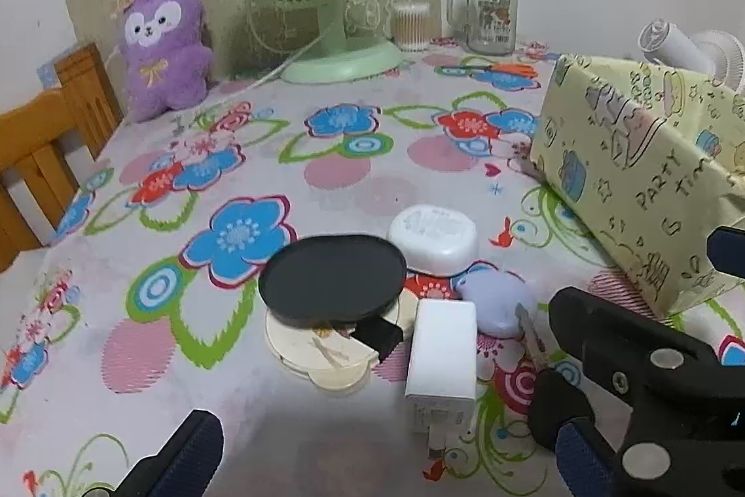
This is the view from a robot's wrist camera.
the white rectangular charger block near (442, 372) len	7 centimetres
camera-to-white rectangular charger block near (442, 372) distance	15 centimetres
